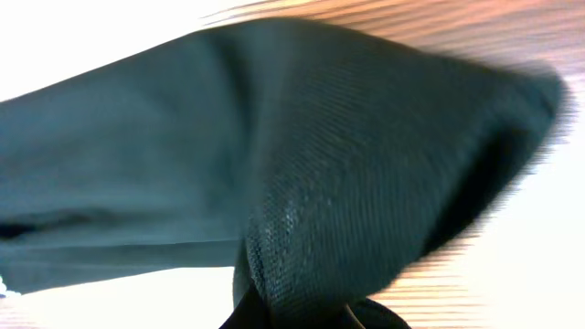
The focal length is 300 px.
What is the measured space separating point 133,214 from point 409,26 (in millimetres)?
201

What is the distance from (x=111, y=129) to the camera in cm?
17.3

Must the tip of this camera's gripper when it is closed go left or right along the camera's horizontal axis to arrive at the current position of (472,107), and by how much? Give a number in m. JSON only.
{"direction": "right", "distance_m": 0.078}

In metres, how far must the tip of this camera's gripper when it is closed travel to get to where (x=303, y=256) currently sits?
0.020

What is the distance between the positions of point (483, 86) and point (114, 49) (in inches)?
7.44

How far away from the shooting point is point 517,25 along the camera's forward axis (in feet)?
0.423

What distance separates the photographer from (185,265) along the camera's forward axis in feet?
0.728

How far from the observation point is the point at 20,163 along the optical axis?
0.205 metres

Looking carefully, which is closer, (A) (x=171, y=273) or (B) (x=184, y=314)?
(A) (x=171, y=273)

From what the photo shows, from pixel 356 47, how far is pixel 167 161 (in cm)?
11.8

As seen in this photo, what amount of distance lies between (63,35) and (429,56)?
196 mm

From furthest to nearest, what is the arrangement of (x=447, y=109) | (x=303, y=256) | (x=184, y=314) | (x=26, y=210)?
(x=184, y=314) → (x=26, y=210) → (x=447, y=109) → (x=303, y=256)

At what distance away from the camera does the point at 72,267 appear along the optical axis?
255 millimetres

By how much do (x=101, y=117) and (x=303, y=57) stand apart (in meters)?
0.126

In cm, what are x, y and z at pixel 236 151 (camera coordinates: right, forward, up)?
(-2.9, 16.2, 0.7)

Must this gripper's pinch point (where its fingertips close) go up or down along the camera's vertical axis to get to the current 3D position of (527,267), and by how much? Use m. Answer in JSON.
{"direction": "down", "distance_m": 0.029}

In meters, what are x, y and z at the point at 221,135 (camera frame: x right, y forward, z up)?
(-0.037, 0.160, 0.015)

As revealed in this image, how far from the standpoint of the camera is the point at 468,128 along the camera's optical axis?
0.126 m

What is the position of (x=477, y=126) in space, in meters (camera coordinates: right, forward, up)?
(0.081, 0.127, 0.016)

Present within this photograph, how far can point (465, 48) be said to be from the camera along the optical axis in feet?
0.447

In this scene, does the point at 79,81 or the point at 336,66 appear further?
the point at 79,81

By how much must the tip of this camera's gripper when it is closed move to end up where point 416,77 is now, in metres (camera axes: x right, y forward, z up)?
(0.055, 0.033, 0.072)

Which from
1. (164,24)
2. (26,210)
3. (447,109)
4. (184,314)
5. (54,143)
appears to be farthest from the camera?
(184,314)

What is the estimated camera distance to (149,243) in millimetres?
217

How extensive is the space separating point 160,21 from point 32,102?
10.6 centimetres

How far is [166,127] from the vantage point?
16.5 centimetres
